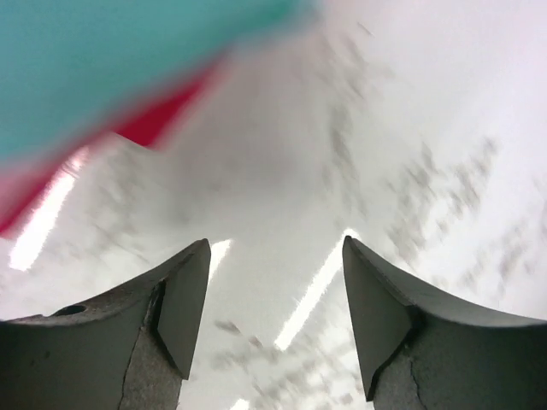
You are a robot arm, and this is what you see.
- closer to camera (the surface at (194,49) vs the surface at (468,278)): the surface at (194,49)
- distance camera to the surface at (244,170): 16.1 cm
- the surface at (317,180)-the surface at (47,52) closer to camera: the surface at (47,52)
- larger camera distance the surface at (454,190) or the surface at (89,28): the surface at (454,190)
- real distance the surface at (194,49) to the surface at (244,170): 5.6 cm
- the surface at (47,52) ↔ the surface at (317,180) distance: 12.7 cm
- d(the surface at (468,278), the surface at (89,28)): 26.1 cm
